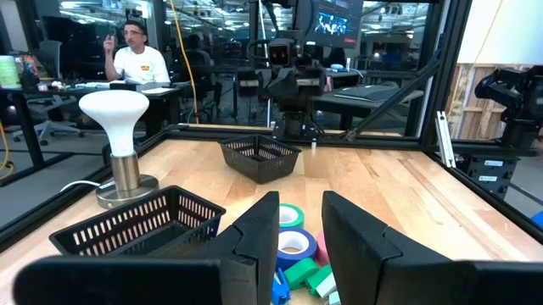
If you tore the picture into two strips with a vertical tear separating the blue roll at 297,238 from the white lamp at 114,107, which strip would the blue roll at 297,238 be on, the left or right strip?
right
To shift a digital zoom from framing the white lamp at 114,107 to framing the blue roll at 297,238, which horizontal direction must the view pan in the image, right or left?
right
